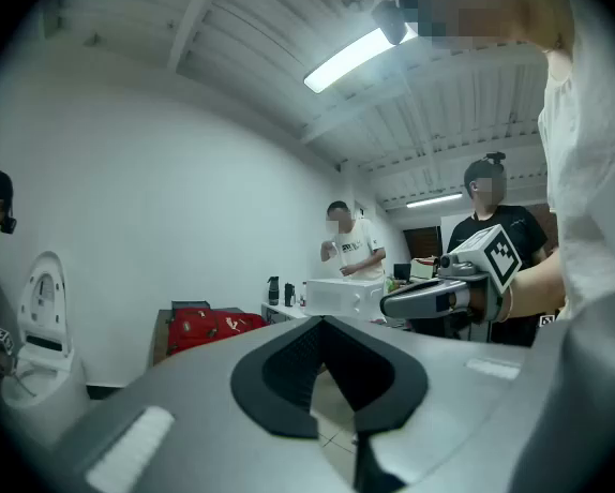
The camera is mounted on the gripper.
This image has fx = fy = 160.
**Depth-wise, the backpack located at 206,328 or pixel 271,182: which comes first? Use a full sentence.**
The backpack located at 206,328 and pixel 271,182 differ in depth, and the closer of them is the backpack located at 206,328.

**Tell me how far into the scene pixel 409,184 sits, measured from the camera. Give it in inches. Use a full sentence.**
Relative to the camera, pixel 409,184 sits at a depth of 117 in.

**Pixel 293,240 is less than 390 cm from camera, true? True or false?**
true

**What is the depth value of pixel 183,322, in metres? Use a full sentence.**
Seen from the camera, pixel 183,322 lies at a depth of 0.50 m.

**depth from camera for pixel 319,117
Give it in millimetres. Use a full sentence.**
The estimated depth of pixel 319,117 from the camera is 1627 mm.

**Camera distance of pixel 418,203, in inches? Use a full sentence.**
Along the camera's viewing axis, pixel 418,203 is 110 in out.

